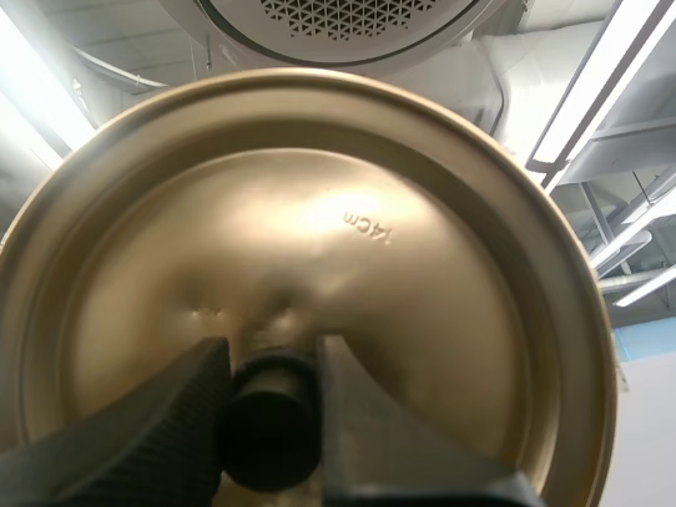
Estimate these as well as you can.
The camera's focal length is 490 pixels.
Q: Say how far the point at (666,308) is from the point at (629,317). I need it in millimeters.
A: 357 millimeters.
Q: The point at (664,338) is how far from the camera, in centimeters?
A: 441.1 centimeters.
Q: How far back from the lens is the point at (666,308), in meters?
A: 4.519 meters.
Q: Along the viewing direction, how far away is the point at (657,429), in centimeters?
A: 51.7 centimeters.
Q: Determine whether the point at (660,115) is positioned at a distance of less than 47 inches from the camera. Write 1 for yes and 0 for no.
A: 0
